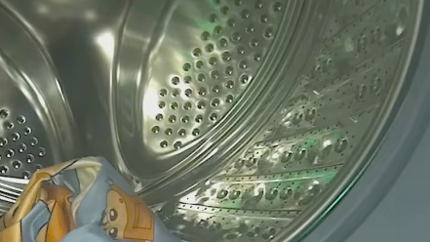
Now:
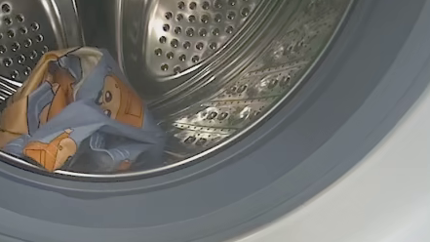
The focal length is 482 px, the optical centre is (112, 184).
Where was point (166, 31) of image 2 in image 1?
[161, 108]
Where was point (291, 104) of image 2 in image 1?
[335, 219]
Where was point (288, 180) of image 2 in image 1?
out of view
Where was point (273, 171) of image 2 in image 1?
out of view
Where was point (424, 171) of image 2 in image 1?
out of view
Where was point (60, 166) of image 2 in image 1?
out of view
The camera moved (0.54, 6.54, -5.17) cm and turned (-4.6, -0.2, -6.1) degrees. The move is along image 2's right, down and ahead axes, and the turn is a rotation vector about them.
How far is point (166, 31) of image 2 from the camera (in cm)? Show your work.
Match in image 1: (161, 108)
Lens distortion: small
Corrected for the turn = (161, 108) rotated by (4.6, 0.2, 6.1) degrees = (173, 74)
Parallax in y = 74 - 31 = 43 px
Pixels from centre = 74 - 184 = -110 px
Depth = (focal length × move down - pixels from centre × move ahead) / parallax = (482 × 6.54 - (-110) × (-5.17)) / 43 = (3152.28 - 568.7) / 43 = 2583.58 / 43 = 60.1 cm
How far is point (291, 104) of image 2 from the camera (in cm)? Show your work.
Match in image 1: (335, 219)
Lens distortion: small
Corrected for the turn = (335, 219) rotated by (4.6, 0.2, 6.1) degrees = (333, 204)
Parallax in y = 204 - 104 = 100 px
Pixels from centre = 204 - 184 = 20 px
Depth = (focal length × move down - pixels from centre × move ahead) / parallax = (482 × 6.54 - 20 × (-5.17)) / 100 = (3152.28 - (-103.4)) / 100 = 3255.68 / 100 = 32.6 cm
